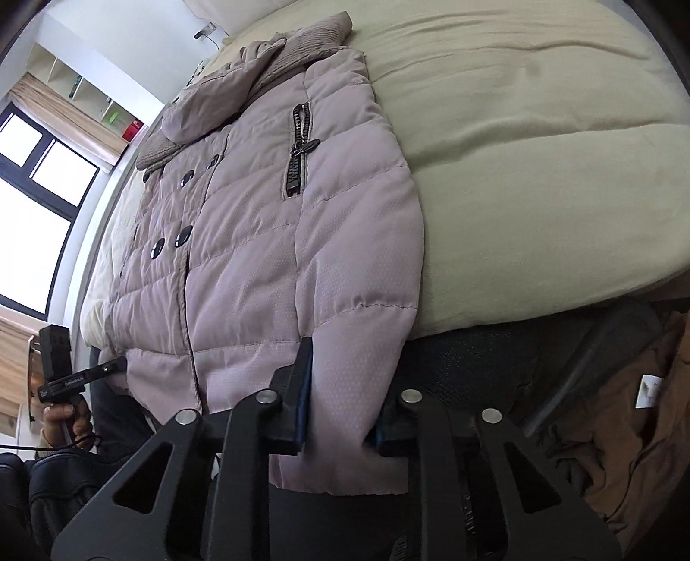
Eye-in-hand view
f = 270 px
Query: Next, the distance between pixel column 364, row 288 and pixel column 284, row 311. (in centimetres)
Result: Just about 5.6 cm.
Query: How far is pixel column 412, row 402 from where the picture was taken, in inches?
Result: 3.1 in or so.
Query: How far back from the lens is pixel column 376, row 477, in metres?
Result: The depth is 0.078 m.
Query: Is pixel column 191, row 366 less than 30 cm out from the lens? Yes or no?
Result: yes
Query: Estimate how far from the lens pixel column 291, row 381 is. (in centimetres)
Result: I'd say 9.2 cm.
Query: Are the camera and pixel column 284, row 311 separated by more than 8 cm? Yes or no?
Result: yes
